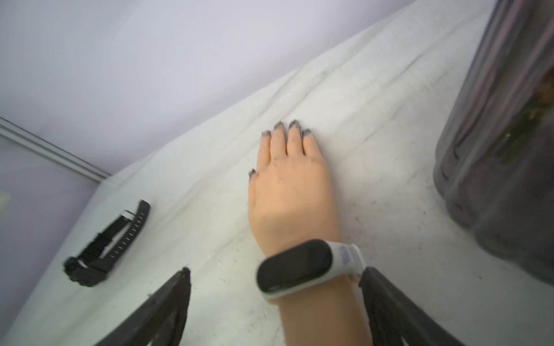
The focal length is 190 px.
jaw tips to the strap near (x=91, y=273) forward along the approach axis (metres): 0.119
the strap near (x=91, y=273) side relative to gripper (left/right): left
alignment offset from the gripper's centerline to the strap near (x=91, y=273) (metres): left by 0.259; down by 0.157
